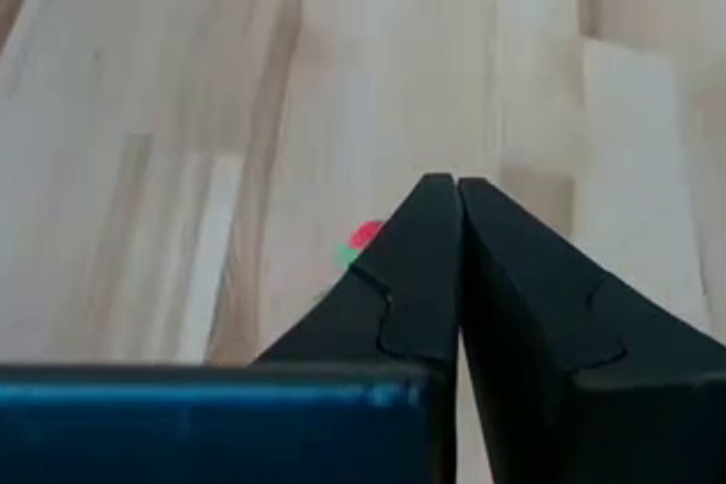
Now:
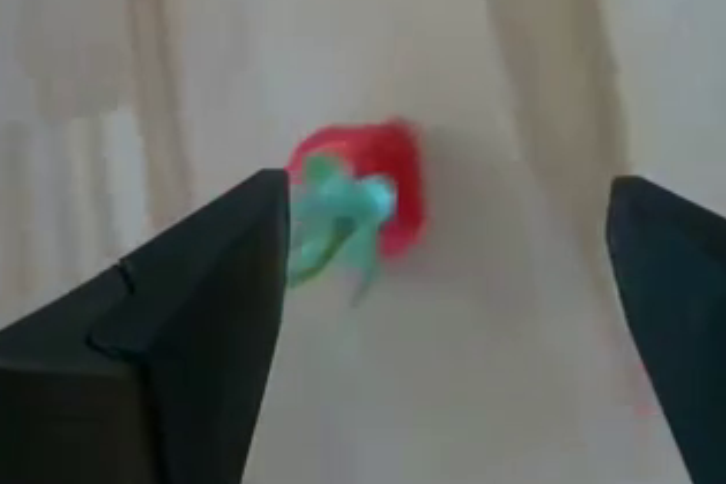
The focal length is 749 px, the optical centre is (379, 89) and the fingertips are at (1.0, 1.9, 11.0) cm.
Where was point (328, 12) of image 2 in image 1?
[396, 146]
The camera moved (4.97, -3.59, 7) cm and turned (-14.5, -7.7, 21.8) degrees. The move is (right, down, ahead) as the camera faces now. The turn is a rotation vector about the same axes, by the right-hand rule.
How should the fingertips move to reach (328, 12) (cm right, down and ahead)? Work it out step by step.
Match in image 1: (396, 146)
Lens distortion: small
Without the rotation = (396, 146) rotated by (14.5, 7.7, -21.8) degrees = (481, -71)
Shift in x = 481 − 328 = 153 px
Pixels from centre = 481 − 379 = 102 px
Depth = (focal length × move right − pixels from centre × move ahead) / shift = (749 × 4.97 − 102 × 7) / 153 = (3722.53 − 714) / 153 = 3008.53 / 153 = 19.7 cm
Right of the camera = (x − centre x) × depth / focal length = (328 − 379) × 19.7 / 749 = -1.3 cm
Down from the camera = (y − centre y) × depth / focal length = (12 − 89) × 19.7 / 749 = -2.0 cm
From the fingertips = (right, down, depth) − fingertips = (-1.3, -2.0, 19.7) − (1.0, 1.9, 11.0) = (-2.3, -3.9, 8.7) cm
If I closed now, would that point be between the fingertips? no
